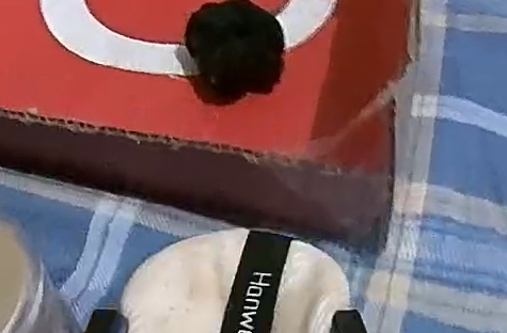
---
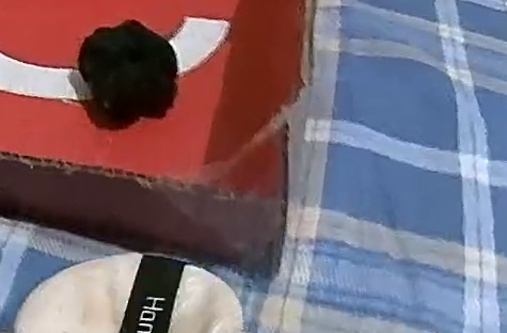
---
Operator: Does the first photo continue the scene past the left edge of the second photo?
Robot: yes
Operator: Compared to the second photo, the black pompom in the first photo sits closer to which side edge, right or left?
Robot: right
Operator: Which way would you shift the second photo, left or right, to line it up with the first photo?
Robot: right
